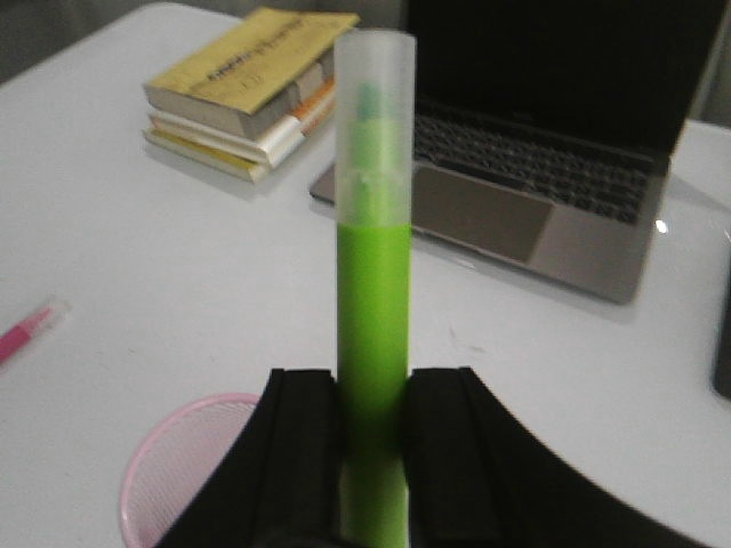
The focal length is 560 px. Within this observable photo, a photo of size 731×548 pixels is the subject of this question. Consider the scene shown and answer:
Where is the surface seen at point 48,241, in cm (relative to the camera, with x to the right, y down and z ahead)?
(-29.1, -1.8, 52.8)

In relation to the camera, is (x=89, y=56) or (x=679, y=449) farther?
(x=89, y=56)

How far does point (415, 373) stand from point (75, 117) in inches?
27.62

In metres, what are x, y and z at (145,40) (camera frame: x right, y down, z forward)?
(-0.312, -0.319, 0.820)

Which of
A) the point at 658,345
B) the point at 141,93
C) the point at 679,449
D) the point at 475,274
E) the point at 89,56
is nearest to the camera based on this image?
the point at 679,449

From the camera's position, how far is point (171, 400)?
40.3cm

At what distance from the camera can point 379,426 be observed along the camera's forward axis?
0.108 m

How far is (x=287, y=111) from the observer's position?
591 mm

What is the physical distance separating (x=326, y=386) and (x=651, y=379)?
0.367m

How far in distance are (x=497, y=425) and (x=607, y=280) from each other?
40.7 centimetres

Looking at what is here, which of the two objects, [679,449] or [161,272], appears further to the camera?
[161,272]

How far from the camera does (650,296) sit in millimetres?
454

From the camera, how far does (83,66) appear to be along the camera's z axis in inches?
30.42

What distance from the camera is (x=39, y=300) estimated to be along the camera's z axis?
475 millimetres

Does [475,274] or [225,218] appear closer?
[475,274]

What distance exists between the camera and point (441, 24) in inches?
24.02

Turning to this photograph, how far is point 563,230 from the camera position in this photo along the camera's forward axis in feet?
1.644

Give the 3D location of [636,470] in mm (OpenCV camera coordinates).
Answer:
(172, 131, 355)

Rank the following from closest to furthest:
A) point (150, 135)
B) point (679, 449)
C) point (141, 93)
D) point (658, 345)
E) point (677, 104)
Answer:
point (679, 449) < point (658, 345) < point (677, 104) < point (150, 135) < point (141, 93)

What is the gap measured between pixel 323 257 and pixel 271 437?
40.9 centimetres

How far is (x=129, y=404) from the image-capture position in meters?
0.402

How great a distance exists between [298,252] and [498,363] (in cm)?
20.0

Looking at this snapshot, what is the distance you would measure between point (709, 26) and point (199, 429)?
523 mm
